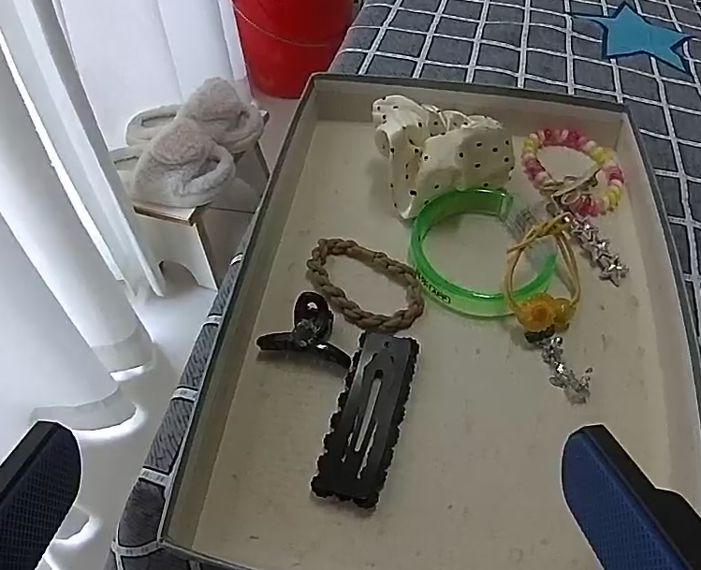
Question: How much distance separates the camera from the spot at (623, 305)? In cm, please.
Answer: ~27.8 cm

Question: How much distance separates the camera from the spot at (182, 410)? In cm, please.
Answer: ~25.2 cm

Question: How much distance separates the camera from the spot at (377, 139)? In cm, please.
Answer: ~29.7 cm

